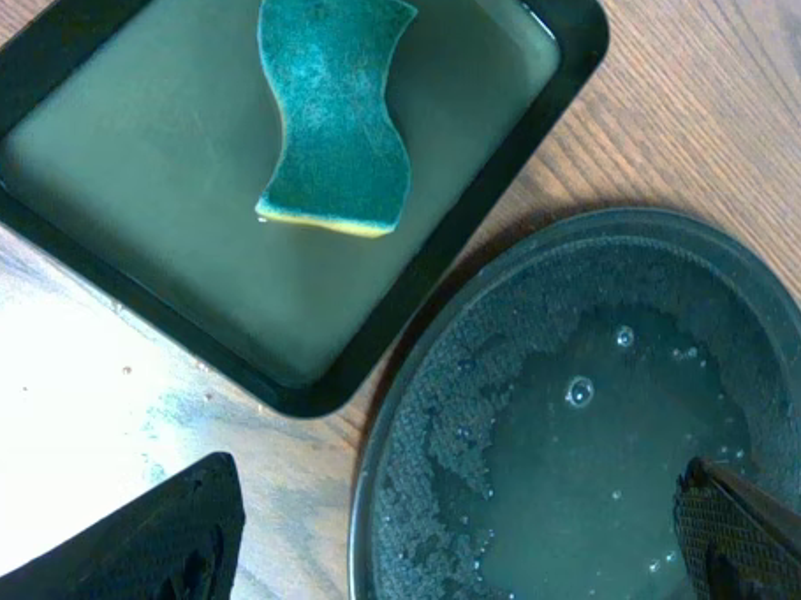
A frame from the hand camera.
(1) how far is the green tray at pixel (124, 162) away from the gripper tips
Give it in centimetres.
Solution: Looks like 23.4 cm.
